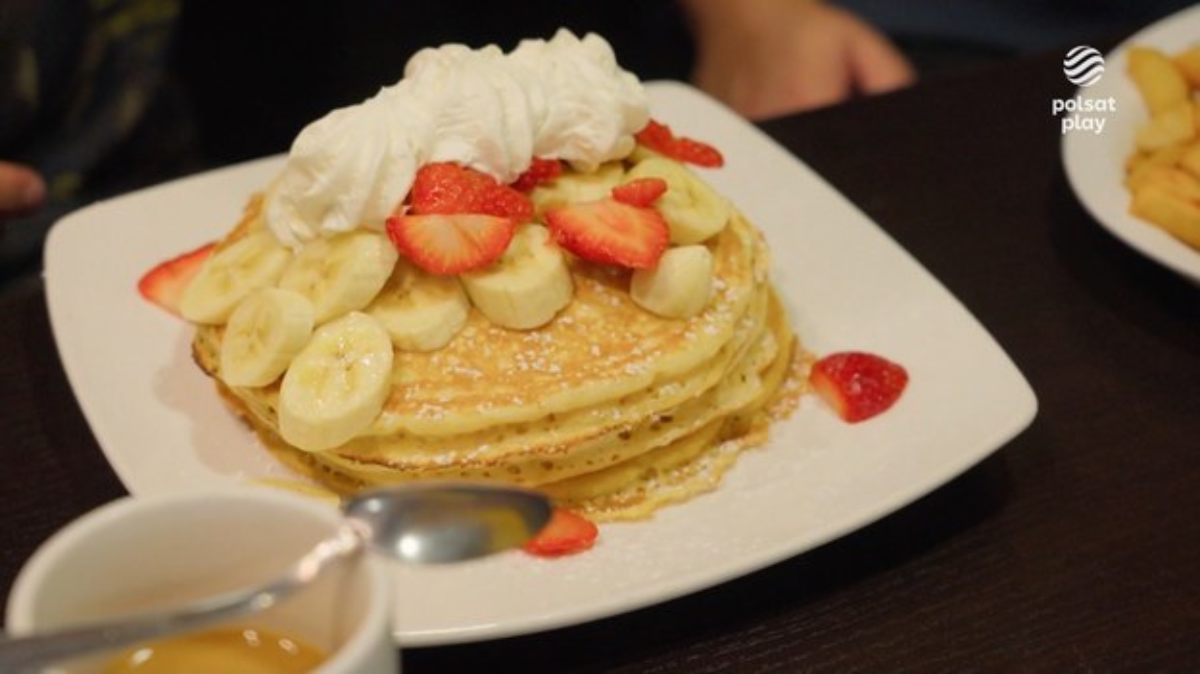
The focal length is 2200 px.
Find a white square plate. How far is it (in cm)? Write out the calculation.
Position in the image: (630, 559)
Edges: (62, 360), (1030, 413)
Apparent span = √((1030 - 62)² + (413 - 360)²) = 969 px
Real span ≈ 29.1 cm
Distance from the camera = focal length × real span / apparent span = 2200 × 29.1 / 969 = 66.1 cm
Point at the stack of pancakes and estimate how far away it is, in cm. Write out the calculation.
Position in the image: (569, 396)
Edges: (258, 431), (799, 361)
Apparent span = √((799 - 258)² + (431 - 361)²) = 546 px
Real span ≈ 15.8 cm
Distance from the camera = focal length × real span / apparent span = 2200 × 15.8 / 546 = 63.7 cm
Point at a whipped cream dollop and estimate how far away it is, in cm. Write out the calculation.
Position in the image: (456, 129)
Edges: (267, 191), (632, 75)
Apparent span = √((632 - 267)² + (191 - 75)²) = 383 px
Real span ≈ 11.3 cm
Distance from the camera = focal length × real span / apparent span = 2200 × 11.3 / 383 = 64.9 cm
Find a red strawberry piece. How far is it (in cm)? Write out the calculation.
Position in the image: (452, 240)
Edges: (388, 237), (511, 239)
Apparent span = √((511 - 388)² + (239 - 237)²) = 123 px
Real span ≈ 3.5 cm
Distance from the camera = focal length × real span / apparent span = 2200 × 3.5 / 123 = 62.6 cm
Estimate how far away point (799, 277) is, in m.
0.728
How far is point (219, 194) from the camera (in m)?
0.755
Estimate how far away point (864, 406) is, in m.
0.660
